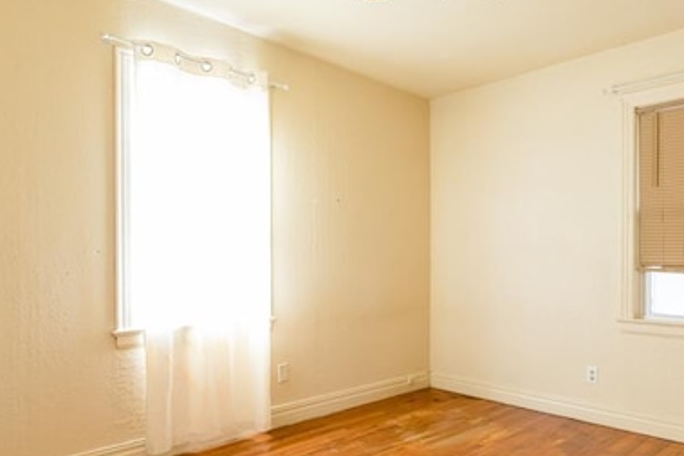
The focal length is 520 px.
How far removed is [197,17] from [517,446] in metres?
3.30

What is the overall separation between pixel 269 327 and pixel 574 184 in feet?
7.97

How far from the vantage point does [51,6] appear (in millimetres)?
2905

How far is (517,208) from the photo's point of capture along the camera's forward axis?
4.11 m

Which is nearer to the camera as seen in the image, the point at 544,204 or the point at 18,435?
the point at 18,435

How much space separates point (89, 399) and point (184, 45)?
2.09m

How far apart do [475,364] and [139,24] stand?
341cm

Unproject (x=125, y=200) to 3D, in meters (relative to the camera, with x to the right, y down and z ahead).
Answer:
(-1.17, -0.13, 3.03)

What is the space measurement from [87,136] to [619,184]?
330cm

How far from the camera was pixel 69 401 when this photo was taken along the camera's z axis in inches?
109

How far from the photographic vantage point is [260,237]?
352 cm

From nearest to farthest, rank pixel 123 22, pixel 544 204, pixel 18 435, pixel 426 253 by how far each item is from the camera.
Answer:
pixel 18 435 → pixel 123 22 → pixel 544 204 → pixel 426 253

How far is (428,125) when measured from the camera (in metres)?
4.87

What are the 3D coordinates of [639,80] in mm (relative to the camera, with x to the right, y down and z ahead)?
(2001, -982, 3444)

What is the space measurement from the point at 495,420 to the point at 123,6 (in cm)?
349

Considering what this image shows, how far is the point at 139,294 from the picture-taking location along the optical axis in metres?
3.03

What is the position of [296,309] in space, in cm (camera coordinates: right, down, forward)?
(-32, 60, 381)

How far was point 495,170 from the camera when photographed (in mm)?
4288

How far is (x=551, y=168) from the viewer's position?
12.8 ft

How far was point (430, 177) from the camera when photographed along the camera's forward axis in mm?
4838

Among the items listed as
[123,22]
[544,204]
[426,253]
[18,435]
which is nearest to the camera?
[18,435]

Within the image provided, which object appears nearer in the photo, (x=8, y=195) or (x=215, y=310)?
(x=8, y=195)

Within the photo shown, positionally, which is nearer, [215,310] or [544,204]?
[215,310]
